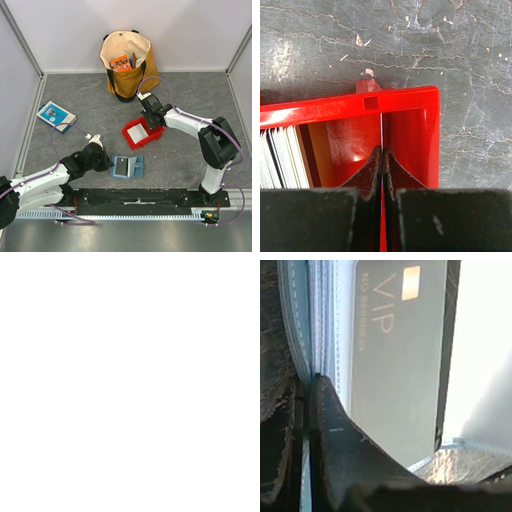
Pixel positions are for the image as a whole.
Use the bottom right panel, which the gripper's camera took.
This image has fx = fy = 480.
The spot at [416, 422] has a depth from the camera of one hundred eighty-eight millimetres.
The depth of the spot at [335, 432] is one hundred one millimetres.
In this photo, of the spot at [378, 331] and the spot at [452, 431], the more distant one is the spot at [452, 431].
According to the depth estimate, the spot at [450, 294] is one hundred seventy-six millimetres from the camera.
